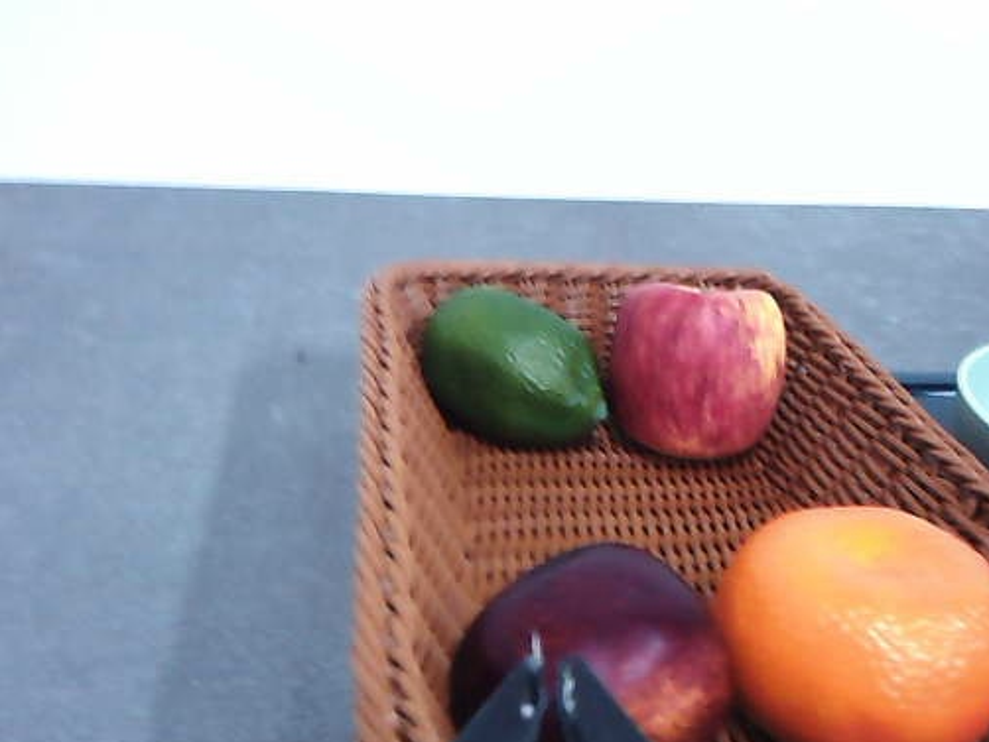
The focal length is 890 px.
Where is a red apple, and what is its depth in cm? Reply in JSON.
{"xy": [698, 355], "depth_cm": 33.4}
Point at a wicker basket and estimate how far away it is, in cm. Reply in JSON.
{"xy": [461, 512], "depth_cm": 32.6}
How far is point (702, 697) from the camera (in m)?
0.205
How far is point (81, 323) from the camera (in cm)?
46.2
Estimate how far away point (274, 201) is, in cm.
65.7
